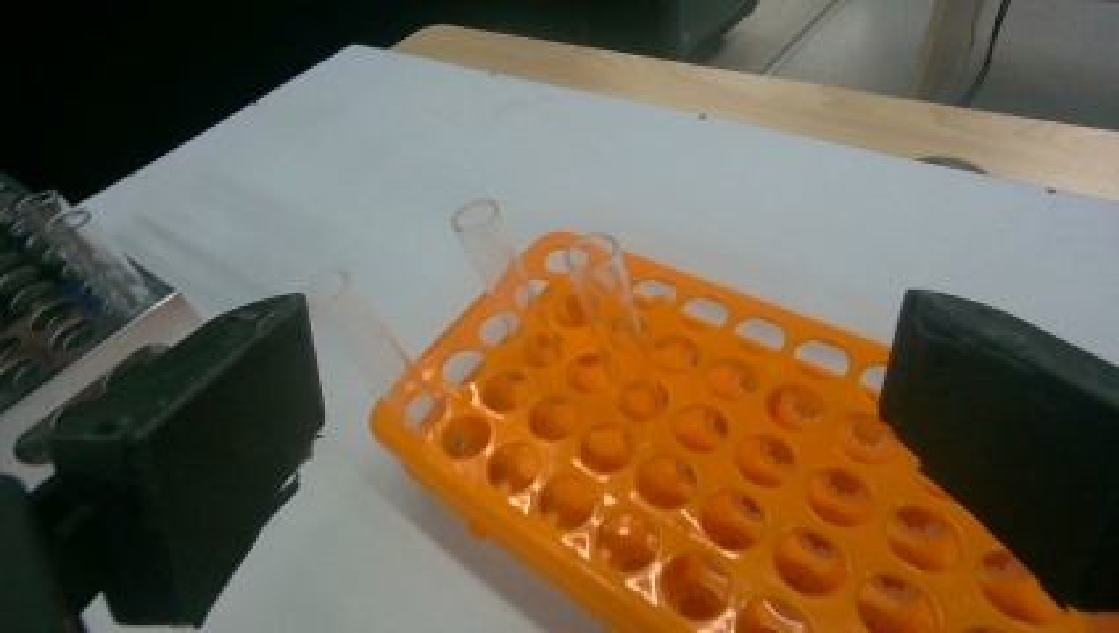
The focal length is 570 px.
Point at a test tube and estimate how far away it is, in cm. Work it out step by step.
Pixel: (98, 262)
Endpoints: (81, 277), (114, 250)
Span in pixels = √((114 − 81)² + (277 − 250)²) = 43 px
True span ≈ 1.9 cm
Depth = focal length × true span ÷ span in pixels = 570 × 1.9 ÷ 43 = 25.2 cm
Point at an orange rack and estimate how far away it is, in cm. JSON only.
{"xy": [708, 494], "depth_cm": 17.4}
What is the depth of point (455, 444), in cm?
20.3
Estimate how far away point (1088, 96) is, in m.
1.311
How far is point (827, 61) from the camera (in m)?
1.718
